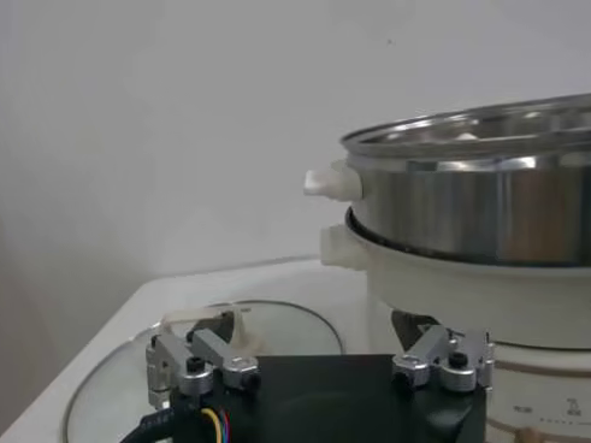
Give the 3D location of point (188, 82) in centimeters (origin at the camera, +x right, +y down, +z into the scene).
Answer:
(-16.9, -21.9, 62.4)

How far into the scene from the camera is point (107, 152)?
662 mm

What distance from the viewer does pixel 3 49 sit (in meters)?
0.624

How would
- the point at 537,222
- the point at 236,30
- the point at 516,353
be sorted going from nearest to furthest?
the point at 537,222, the point at 516,353, the point at 236,30

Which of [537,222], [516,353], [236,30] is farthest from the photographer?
[236,30]

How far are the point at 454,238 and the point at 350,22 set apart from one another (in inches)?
18.31

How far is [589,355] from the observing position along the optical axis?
22.9 centimetres

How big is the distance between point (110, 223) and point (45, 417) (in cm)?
37.8

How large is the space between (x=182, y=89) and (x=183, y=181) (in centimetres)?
14.7

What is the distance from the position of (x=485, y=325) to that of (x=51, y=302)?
2.564ft

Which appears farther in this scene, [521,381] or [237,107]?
[237,107]

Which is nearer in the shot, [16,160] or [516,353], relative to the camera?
[516,353]

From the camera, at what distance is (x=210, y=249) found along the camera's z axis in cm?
70.3

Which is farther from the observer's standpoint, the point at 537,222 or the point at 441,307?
the point at 441,307

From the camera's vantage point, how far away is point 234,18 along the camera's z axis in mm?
594

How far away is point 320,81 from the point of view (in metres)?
0.614

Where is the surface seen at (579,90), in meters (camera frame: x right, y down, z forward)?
(0.430, -0.197, 0.596)

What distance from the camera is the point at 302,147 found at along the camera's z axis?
0.645 meters

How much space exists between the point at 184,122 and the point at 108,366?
0.381m

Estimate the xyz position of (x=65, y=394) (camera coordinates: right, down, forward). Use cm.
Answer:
(-24.4, 18.3, 41.3)

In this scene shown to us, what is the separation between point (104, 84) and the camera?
63.1 centimetres

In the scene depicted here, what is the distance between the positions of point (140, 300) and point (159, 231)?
0.131 m

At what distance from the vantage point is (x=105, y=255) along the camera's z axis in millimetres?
717
